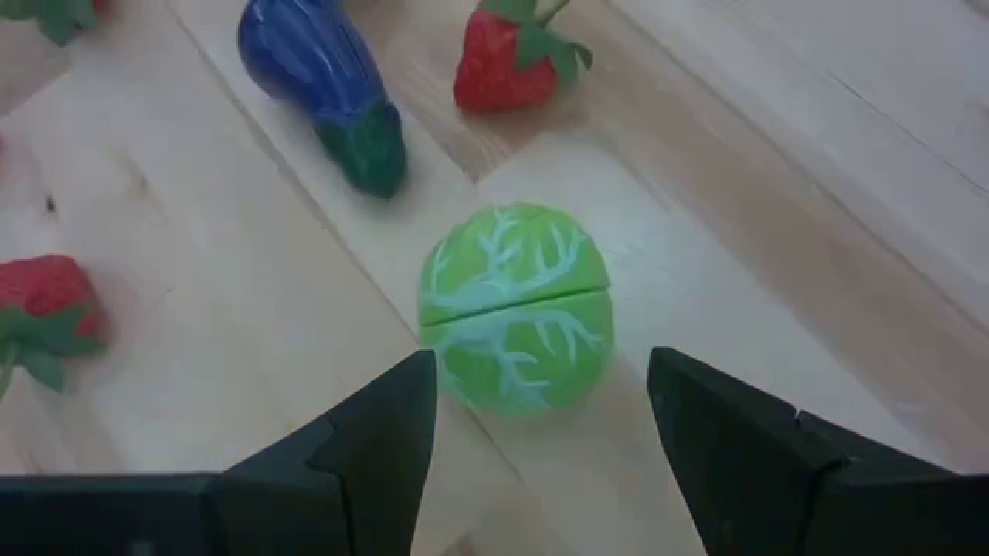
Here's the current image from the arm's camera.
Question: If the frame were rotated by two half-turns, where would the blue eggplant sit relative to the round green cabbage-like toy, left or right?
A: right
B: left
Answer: B: left

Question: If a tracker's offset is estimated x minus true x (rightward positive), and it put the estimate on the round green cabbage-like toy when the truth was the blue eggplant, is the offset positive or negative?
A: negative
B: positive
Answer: B: positive

